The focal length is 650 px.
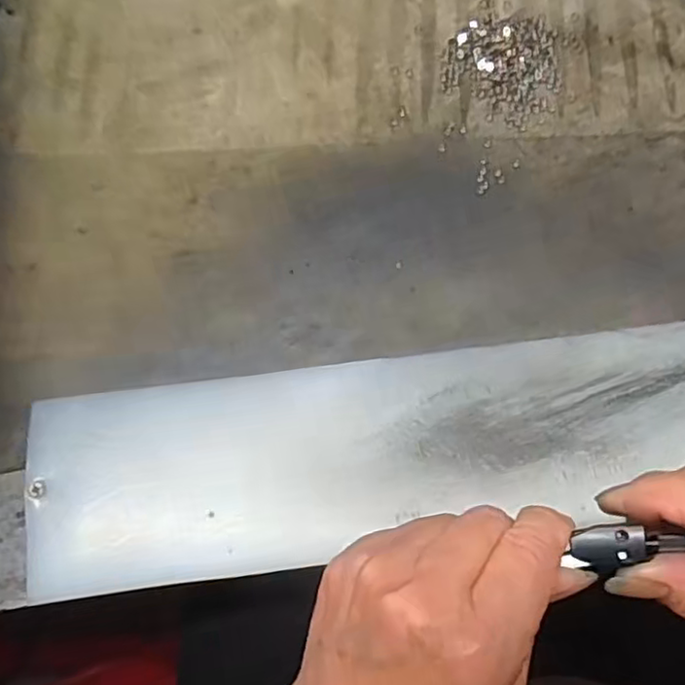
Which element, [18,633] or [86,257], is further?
[18,633]

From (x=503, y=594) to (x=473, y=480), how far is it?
12.4cm

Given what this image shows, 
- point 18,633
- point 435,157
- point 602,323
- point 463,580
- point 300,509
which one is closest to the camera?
point 463,580

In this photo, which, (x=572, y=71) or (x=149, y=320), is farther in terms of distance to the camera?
(x=572, y=71)

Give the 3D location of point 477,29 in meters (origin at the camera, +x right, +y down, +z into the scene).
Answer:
(0.077, -0.173, 0.390)

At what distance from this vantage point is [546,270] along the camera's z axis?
34.5 centimetres

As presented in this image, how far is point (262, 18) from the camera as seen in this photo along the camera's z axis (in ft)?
1.319

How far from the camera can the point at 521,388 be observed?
0.311 metres

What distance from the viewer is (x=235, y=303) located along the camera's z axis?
0.344 metres

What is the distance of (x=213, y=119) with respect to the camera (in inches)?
15.03

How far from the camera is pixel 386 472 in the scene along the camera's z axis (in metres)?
0.301

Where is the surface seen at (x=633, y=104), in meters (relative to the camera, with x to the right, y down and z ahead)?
(0.164, -0.132, 0.376)

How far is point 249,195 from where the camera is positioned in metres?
0.364

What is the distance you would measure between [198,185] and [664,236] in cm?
24.9

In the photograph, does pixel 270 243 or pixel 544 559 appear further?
pixel 270 243

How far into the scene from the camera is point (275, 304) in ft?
1.123

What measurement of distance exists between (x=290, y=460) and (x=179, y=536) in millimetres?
60

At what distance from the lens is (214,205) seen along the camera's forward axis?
36.4cm

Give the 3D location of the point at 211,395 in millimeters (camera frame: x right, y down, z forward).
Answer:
(-62, 27, 323)

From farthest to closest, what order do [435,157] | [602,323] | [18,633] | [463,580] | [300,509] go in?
[18,633] → [435,157] → [602,323] → [300,509] → [463,580]

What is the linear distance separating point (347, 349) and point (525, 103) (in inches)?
6.86

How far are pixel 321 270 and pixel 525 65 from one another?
0.166m

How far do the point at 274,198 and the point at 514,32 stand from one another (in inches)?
6.53
